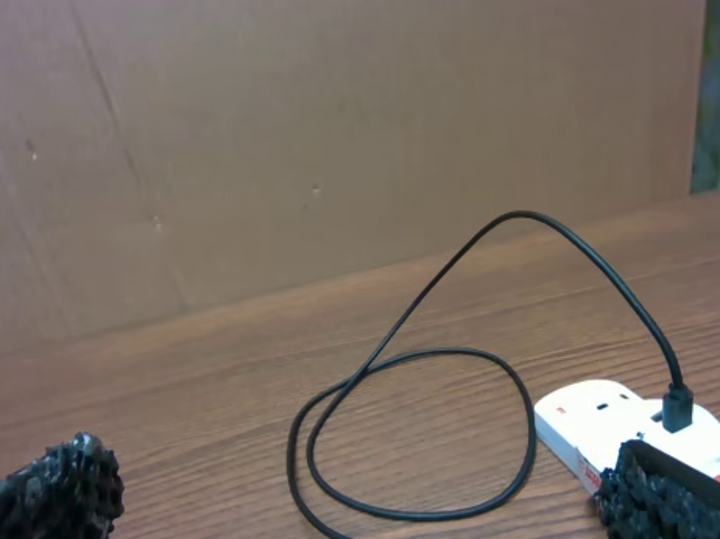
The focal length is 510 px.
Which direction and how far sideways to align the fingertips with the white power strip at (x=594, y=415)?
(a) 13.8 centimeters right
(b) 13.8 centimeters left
a
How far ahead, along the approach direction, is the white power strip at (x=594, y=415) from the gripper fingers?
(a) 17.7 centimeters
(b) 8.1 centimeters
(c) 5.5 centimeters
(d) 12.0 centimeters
a
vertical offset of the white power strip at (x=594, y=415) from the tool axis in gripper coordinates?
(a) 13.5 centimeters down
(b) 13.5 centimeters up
a
